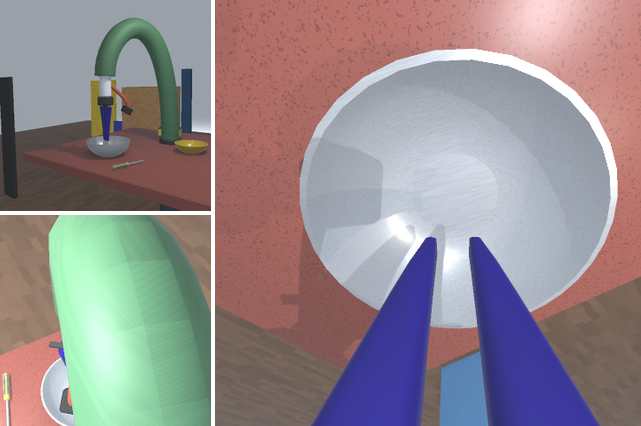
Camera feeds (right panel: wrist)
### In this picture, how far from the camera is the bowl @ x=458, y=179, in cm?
about 14.2 cm

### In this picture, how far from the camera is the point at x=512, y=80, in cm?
about 8.2 cm

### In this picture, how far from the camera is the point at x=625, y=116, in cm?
about 11.6 cm

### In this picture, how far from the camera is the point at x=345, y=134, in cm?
about 10.3 cm

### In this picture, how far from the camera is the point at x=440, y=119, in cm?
about 11.8 cm

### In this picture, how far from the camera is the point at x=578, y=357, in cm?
about 146.9 cm

